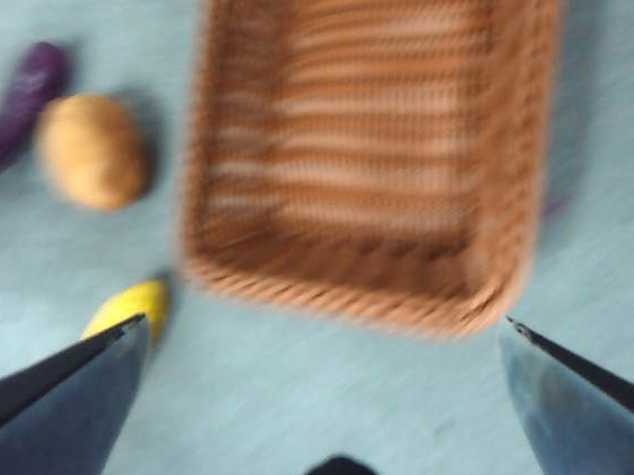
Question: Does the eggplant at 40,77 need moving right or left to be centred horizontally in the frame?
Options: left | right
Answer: right

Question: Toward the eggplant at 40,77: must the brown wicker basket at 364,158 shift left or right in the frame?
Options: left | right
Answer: left

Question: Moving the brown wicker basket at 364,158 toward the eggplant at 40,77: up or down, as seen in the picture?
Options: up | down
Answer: up

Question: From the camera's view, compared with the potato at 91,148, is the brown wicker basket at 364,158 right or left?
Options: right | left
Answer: right

